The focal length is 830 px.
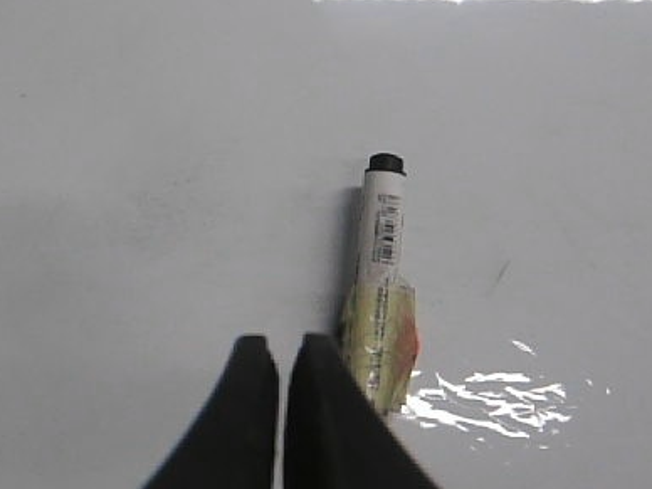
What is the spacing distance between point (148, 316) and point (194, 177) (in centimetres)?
5.6

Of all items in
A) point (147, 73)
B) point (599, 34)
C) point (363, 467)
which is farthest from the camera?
point (599, 34)

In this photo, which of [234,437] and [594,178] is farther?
[594,178]

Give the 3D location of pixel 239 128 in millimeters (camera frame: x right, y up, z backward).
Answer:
(-34, 46, -325)

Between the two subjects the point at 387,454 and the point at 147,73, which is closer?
the point at 387,454

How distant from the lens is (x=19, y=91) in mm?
316

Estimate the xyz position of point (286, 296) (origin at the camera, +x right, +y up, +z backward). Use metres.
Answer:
(-0.015, -0.020, -0.321)

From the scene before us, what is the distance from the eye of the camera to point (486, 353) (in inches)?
12.93

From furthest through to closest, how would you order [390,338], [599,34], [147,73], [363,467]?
[599,34] > [147,73] > [390,338] > [363,467]

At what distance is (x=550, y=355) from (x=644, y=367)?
0.04 metres

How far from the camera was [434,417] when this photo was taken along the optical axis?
1.063ft

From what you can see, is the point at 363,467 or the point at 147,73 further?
the point at 147,73

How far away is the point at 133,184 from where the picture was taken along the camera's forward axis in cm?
31.9

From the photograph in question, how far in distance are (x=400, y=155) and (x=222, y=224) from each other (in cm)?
7.6

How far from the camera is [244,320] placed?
319 mm

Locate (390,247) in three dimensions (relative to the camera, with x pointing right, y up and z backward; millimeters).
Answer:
(23, -1, -298)

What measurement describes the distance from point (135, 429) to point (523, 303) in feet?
0.51

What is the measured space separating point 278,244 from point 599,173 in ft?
0.43

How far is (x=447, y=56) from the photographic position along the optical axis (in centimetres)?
33.6

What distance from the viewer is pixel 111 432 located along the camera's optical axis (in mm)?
311

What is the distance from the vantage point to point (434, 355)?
32.6cm

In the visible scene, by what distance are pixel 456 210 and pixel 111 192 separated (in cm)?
13.5

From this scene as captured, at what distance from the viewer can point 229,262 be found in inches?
12.60
